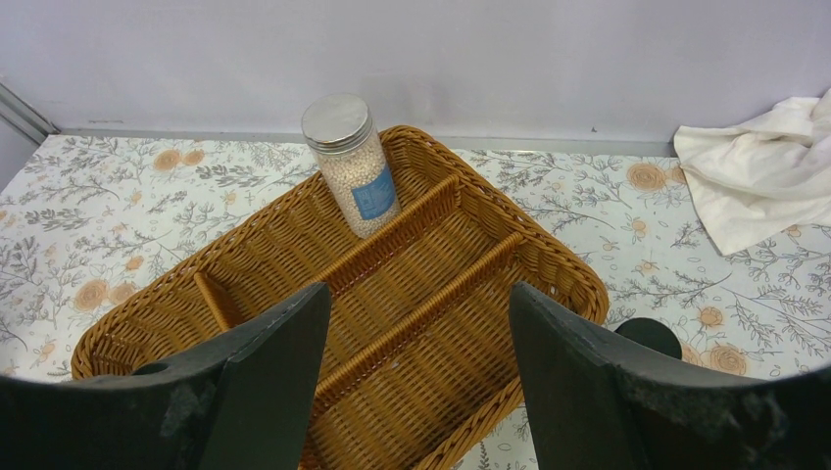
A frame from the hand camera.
Estimate the distance between the camera and the wicker tray at (419,387).
A: 701mm
B: 375mm
Answer:
B
How far left or right should I steer the arm to line up with the wicker tray at (419,387) (millimeters)? No need to be exact.
Answer:
right 1mm
